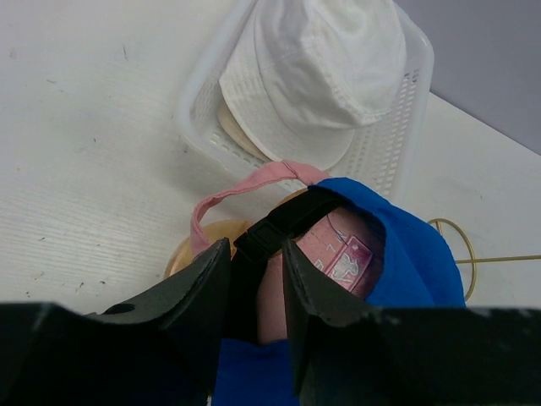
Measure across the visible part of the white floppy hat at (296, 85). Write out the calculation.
Actual size ≈ 19.4 cm
Edge pixels: (221, 85), (398, 85)
Apparent size = 398 − 221 = 177 px
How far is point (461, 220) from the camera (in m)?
0.589
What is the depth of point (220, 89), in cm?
37.5
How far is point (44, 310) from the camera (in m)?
0.033
